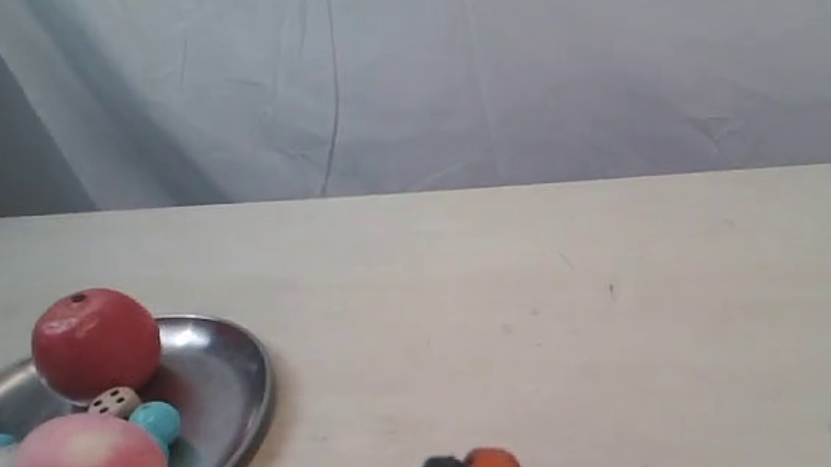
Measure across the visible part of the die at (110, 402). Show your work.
True size ≈ 3.3 cm
Opposite edges: (92, 402), (140, 402)
Size in pixels = 140 − 92 = 48 px
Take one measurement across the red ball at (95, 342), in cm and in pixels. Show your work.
True size ≈ 7.2 cm
Opposite edges: (83, 290), (106, 389)
Size in pixels = √((106 − 83)² + (389 − 290)²) = 102 px
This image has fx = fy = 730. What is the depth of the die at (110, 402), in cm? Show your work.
Depth = focal length × true size ÷ size in pixels = 730 × 3.3 ÷ 48 = 50.2 cm
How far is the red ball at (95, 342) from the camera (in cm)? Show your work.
Depth = focal length × true size ÷ size in pixels = 730 × 7.2 ÷ 102 = 51.5 cm
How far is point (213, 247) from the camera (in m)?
0.70
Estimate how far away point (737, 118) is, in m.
0.70
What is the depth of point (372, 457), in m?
0.43
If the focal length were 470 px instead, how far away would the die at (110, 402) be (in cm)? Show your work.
Depth = focal length × true size ÷ size in pixels = 470 × 3.3 ÷ 48 = 32.3 cm
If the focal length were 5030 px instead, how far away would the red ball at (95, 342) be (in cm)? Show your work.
Depth = focal length × true size ÷ size in pixels = 5030 × 7.2 ÷ 102 = 355.1 cm
